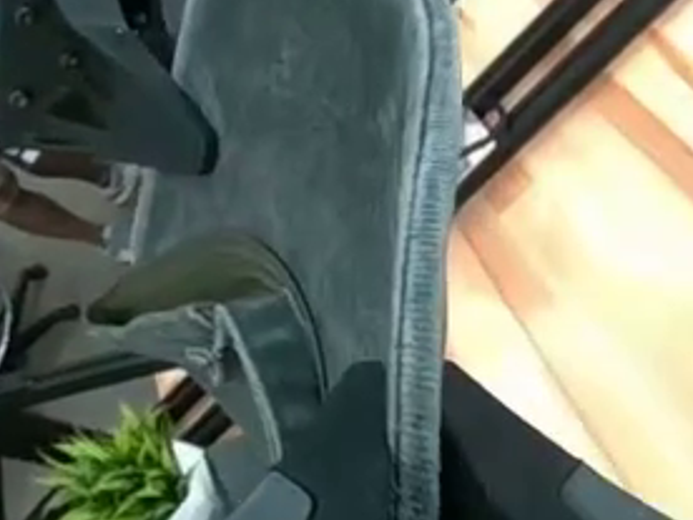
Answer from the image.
the spot at pixel (31, 64) depth estimate = 0.22 m
the spot at pixel (546, 43) camera distance = 0.66 m
larger camera distance the spot at pixel (576, 157) or the spot at pixel (292, 518) = The spot at pixel (576, 157)
distance between the spot at pixel (606, 172) and the spot at pixel (533, 345) = 0.14 m
estimated depth of the spot at pixel (533, 345) = 0.58 m
the spot at pixel (606, 172) range from camera = 0.59 m
the spot at pixel (460, 355) depth value = 0.62 m
